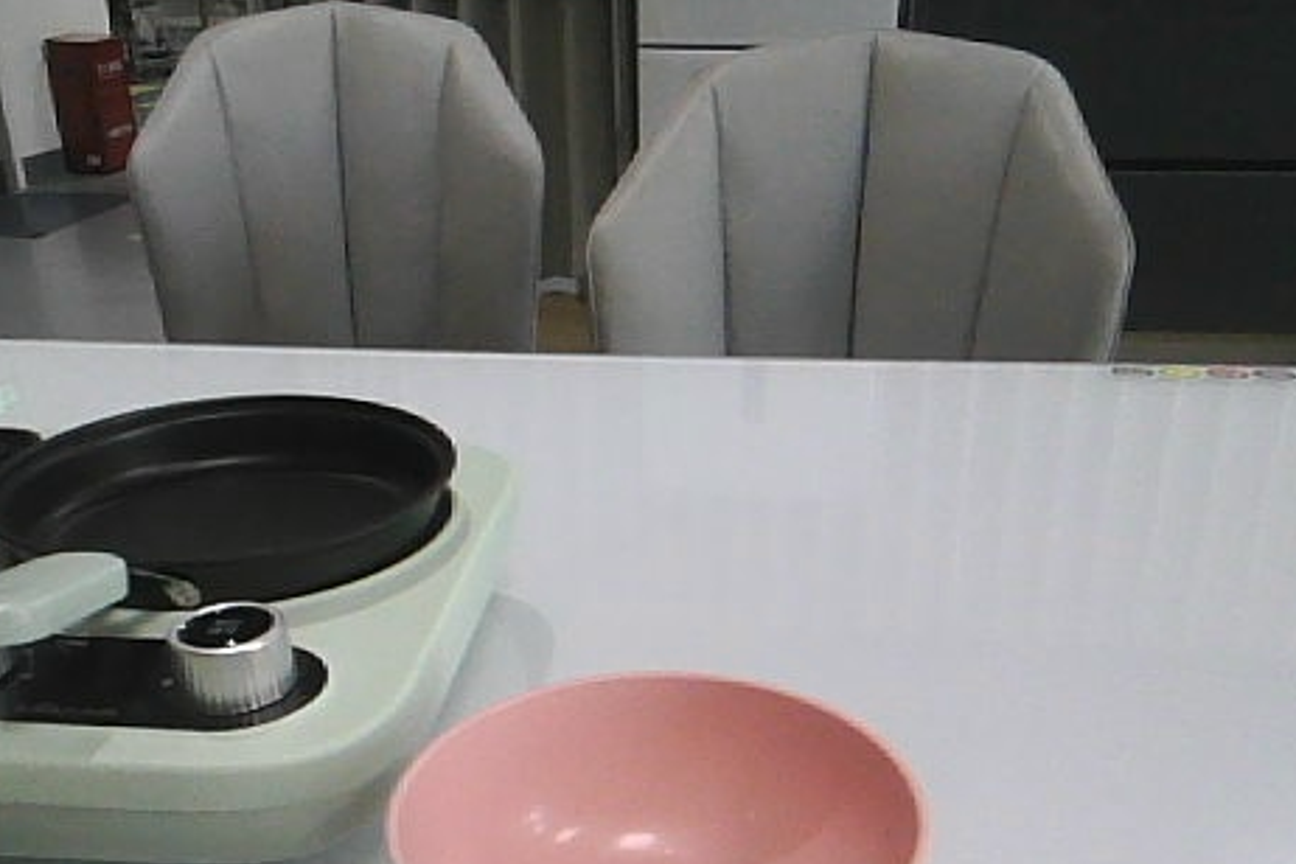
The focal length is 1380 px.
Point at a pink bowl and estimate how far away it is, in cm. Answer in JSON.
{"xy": [646, 789], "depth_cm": 39.7}
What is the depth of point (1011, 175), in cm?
121.9
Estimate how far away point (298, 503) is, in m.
0.53
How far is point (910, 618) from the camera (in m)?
0.56
